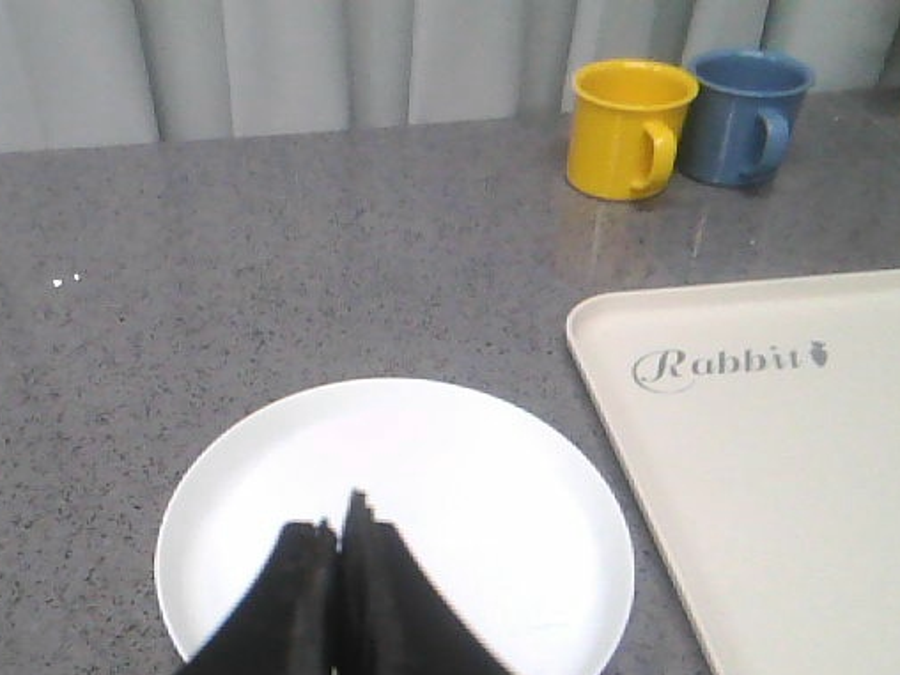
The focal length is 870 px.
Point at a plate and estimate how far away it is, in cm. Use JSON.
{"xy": [512, 527], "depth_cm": 37.0}
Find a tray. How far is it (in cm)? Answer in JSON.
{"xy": [753, 399], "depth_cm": 41.7}
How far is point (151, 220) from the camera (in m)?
0.581
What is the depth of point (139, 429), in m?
0.425
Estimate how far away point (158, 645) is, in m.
0.334
